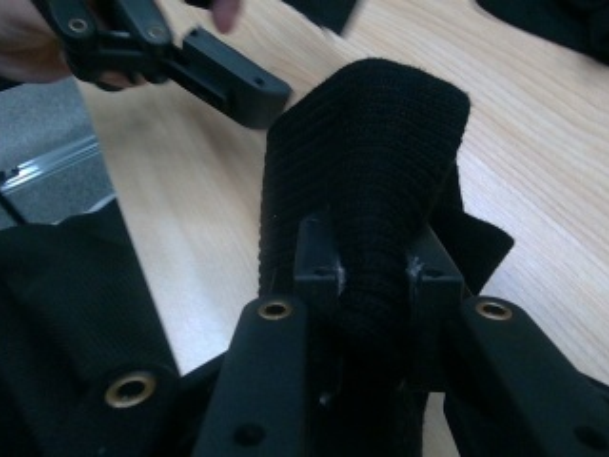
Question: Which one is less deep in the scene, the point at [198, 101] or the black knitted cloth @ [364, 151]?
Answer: The black knitted cloth @ [364, 151] is closer to the camera.

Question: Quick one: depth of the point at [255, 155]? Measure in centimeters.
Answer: I'd say 24.4 cm.

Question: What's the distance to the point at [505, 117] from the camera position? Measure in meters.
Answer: Roughly 0.227 m.

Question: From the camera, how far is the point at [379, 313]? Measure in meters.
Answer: Maybe 0.074 m.

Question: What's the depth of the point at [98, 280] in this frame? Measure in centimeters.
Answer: Approximately 23.1 cm.

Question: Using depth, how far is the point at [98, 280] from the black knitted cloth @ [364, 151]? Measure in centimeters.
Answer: Roughly 20.0 cm.

